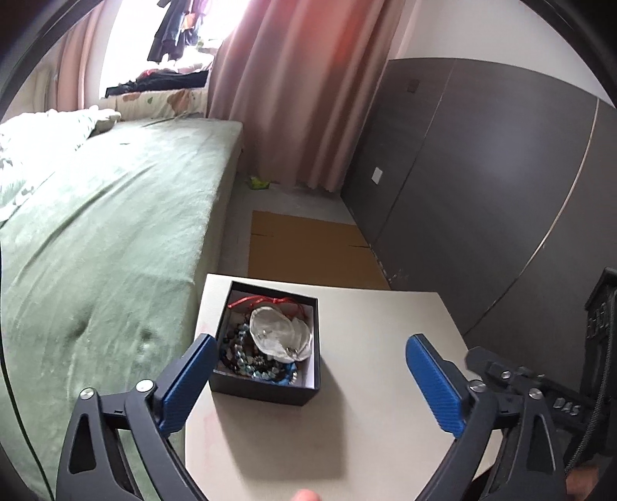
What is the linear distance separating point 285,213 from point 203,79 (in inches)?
45.95

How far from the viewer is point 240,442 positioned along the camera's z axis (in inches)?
7.42

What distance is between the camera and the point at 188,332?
0.283 meters

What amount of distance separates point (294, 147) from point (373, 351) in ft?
4.810

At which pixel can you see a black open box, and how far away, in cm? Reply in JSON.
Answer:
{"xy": [266, 387], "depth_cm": 20.3}

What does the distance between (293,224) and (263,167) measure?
1.753 ft

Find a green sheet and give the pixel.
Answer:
[104, 231]

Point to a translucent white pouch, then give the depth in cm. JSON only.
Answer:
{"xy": [278, 333], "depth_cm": 26.1}

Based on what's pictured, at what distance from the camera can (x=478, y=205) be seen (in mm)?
681

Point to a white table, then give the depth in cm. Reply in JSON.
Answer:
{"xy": [370, 347], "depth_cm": 33.1}

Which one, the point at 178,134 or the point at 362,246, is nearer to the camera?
the point at 178,134

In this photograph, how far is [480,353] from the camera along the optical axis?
0.143m

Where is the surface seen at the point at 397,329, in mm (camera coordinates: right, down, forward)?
(145, 103, 369)

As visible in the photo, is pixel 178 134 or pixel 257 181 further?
pixel 257 181

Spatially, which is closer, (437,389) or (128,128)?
(437,389)

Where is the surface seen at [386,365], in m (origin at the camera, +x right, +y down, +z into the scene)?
(0.111, 0.142, 0.312)

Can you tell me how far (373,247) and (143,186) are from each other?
3.969 ft

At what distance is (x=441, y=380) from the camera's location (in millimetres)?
73

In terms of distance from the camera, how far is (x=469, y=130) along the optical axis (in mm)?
673

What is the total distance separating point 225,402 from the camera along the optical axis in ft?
0.711

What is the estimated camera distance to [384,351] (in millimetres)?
330

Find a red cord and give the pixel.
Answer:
[258,300]
